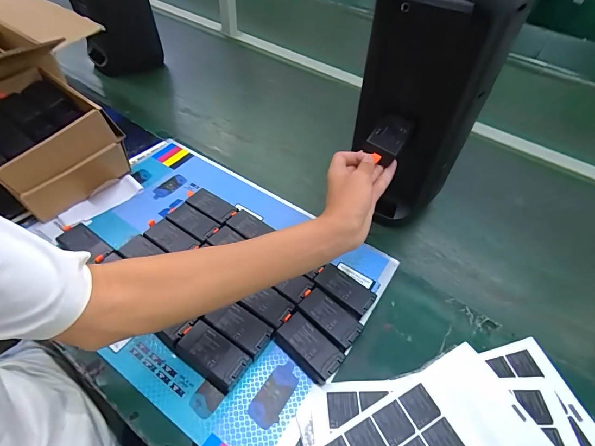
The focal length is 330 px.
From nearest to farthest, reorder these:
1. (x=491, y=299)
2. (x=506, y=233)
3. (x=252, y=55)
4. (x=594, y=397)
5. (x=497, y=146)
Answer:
(x=594, y=397), (x=491, y=299), (x=506, y=233), (x=497, y=146), (x=252, y=55)

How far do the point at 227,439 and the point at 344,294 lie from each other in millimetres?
229

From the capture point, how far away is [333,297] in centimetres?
48.0

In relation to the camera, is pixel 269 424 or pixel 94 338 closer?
pixel 94 338

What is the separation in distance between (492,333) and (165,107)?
802 mm

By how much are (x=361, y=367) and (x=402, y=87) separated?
0.383m

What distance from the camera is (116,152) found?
0.585m

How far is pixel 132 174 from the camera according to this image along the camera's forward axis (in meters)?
0.641

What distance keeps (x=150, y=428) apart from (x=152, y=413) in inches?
0.60

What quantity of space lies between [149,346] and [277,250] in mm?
229

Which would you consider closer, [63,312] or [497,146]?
[63,312]

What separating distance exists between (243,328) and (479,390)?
31.2 cm

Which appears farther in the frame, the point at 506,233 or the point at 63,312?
the point at 506,233

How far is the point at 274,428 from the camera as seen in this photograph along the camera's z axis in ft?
1.275

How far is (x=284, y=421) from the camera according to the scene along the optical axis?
39.5 centimetres

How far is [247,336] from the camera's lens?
43.2 centimetres

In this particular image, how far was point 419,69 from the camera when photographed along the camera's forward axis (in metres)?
0.432

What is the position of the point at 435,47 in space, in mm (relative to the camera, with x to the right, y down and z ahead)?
(167, -212, 401)

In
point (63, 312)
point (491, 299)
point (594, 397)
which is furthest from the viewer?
point (491, 299)

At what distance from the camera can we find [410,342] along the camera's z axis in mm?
467

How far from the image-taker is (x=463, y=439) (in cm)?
38.8

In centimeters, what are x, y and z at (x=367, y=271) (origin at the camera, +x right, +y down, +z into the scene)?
(11.4, 7.9, 54.0)

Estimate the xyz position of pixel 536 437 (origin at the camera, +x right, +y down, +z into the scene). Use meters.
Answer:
(0.283, 0.254, 0.394)
